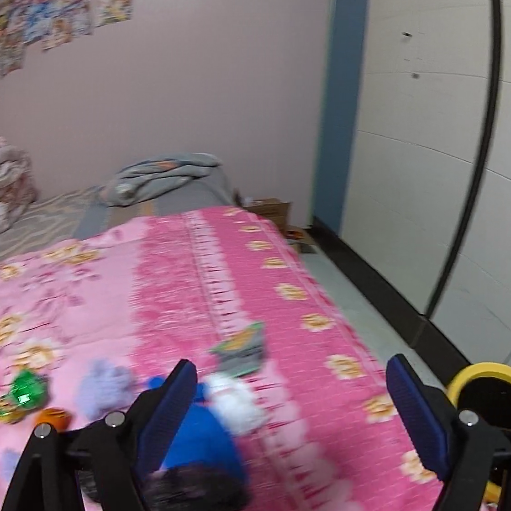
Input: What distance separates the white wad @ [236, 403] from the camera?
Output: 257 mm, roughly.
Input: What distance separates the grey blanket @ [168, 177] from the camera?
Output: 1054 mm, roughly.
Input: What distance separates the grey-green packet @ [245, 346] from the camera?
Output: 307 mm, roughly.
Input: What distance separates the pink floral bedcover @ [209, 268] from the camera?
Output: 513 mm, roughly.
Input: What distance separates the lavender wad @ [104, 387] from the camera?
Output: 236 mm, roughly.
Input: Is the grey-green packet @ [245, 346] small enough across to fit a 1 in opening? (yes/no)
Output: no
